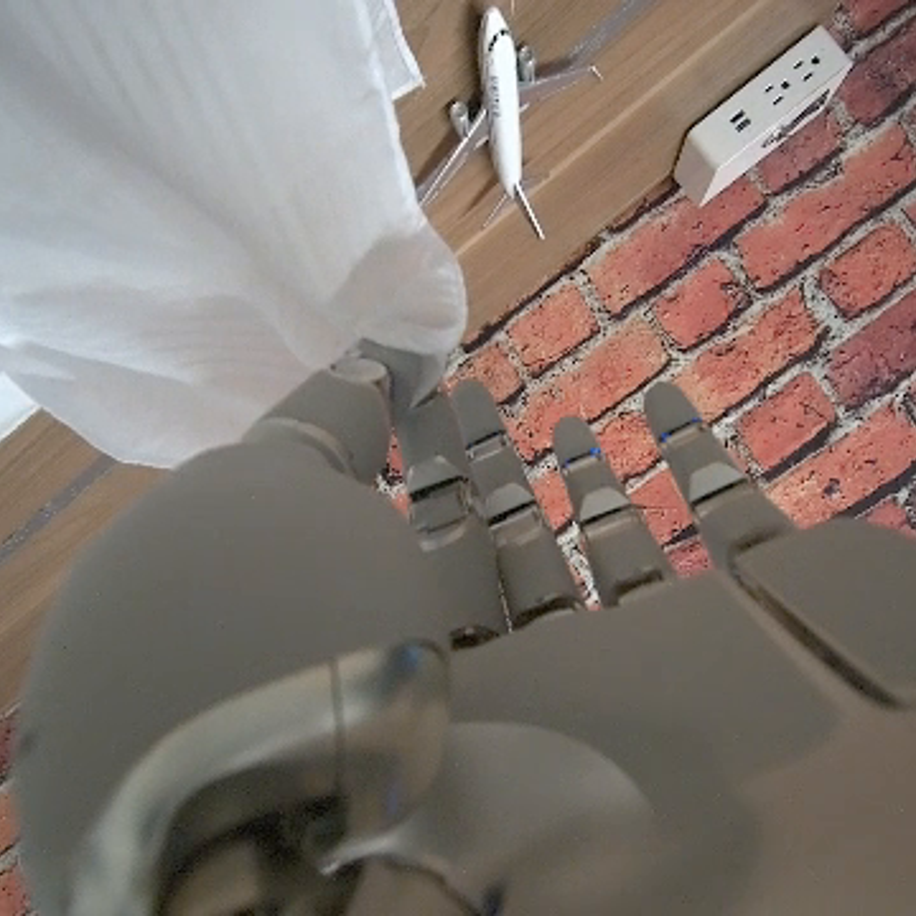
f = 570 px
Q: Is the white power strip skinnier than 2.6cm? (Y/N)
A: N
Q: depth check: moving the white power strip to the plane, does it go closer to the camera or farther from it?
A: Closer
Q: Which horizontal direction should the white power strip be moved so that it is in the centre of the image, not off to one side?
A: Left
Q: Judging by the photo, is the plane more to the left or more to the right than the white power strip?
A: Left
